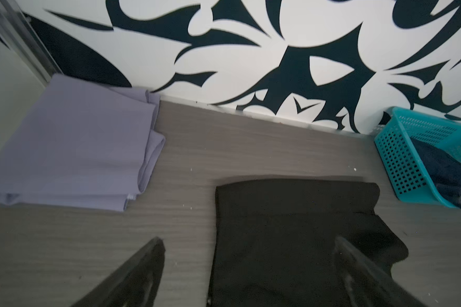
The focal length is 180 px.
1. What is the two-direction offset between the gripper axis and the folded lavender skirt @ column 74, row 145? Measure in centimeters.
left: 27.7 centimeters, down: 3.6 centimeters
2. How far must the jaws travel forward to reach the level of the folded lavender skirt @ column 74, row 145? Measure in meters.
roughly 0.198 meters
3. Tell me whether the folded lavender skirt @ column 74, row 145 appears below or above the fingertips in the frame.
above
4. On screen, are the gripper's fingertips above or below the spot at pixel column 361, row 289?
above
